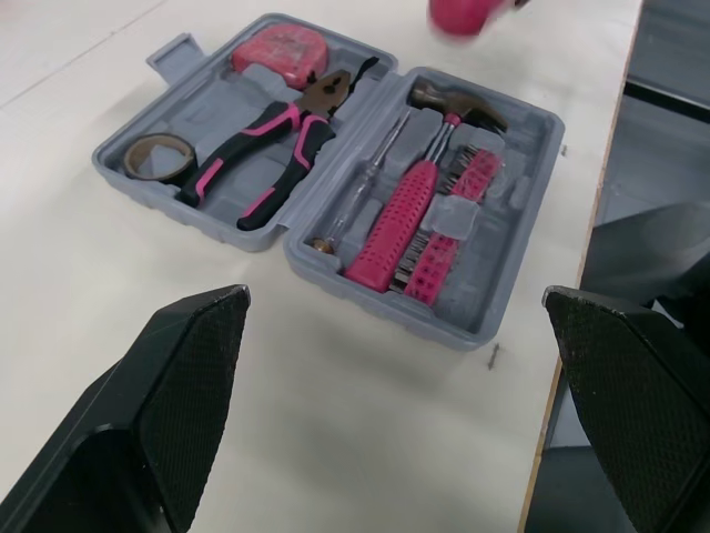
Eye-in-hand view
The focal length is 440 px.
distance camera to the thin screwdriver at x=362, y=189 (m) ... 0.261
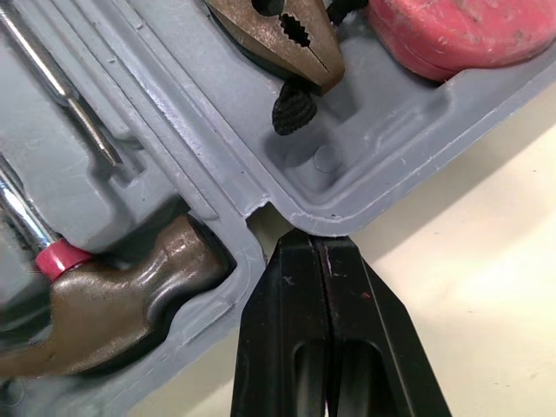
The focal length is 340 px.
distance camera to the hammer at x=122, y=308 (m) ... 0.083
